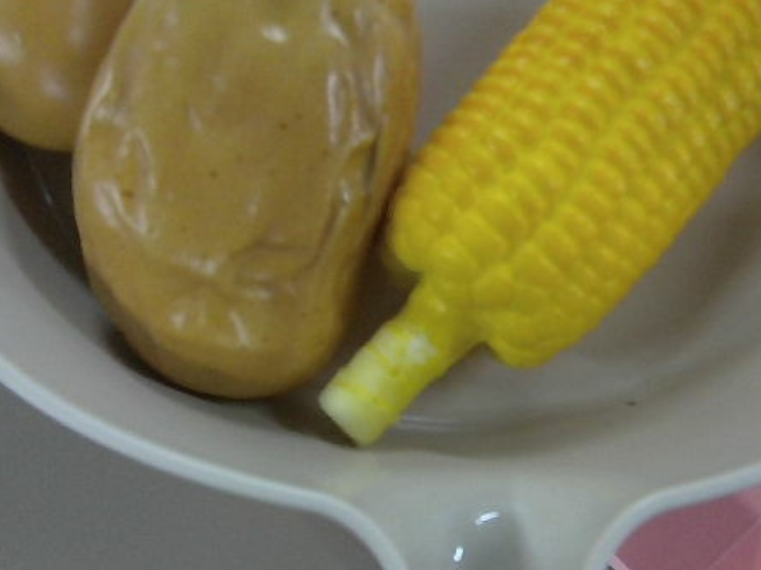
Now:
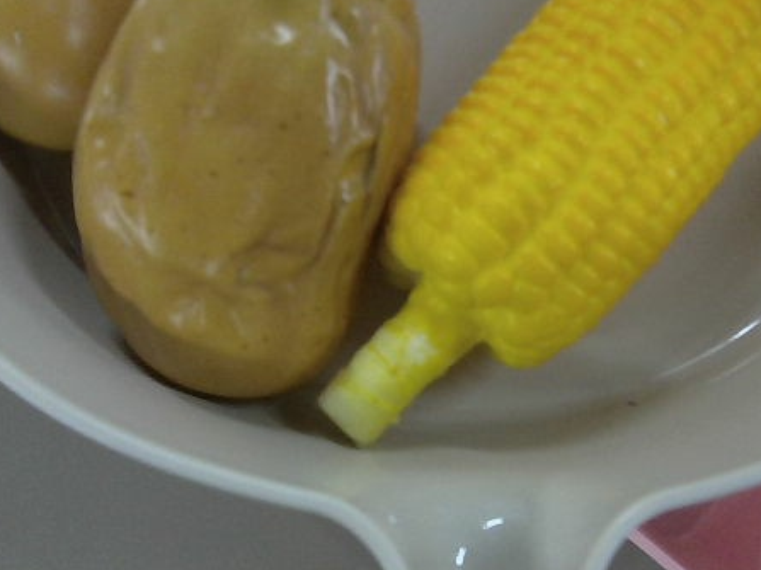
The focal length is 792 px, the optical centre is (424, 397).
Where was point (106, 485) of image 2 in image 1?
[142, 491]
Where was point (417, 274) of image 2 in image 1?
moved
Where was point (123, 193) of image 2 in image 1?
moved
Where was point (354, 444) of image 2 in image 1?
moved
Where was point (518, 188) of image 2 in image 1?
moved
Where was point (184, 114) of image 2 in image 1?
moved
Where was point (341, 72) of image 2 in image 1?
moved
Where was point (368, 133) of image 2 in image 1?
moved
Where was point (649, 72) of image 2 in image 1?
moved
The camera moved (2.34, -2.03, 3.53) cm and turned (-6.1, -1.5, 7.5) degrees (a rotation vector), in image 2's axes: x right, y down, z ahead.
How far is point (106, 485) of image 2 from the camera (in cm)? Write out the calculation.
In image 1: (142, 491)
Lens distortion: small
Corrected for the turn = (142, 491) rotated by (6.1, 1.5, -7.5) degrees = (176, 440)
Disparity in x = 176 - 106 = 70 px
Pixels from centre = 176 - 424 = -248 px
Depth = (focal length * move right - pixels from centre * move ahead) / disparity = (792 * 2.34 - (-248) * 3.53) / 70 = (1853.28 - (-875.44)) / 70 = 2728.72 / 70 = 39.0 cm
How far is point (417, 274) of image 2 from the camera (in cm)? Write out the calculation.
In image 1: it moved, so can't triangulate
Depth ~ 14.7 cm
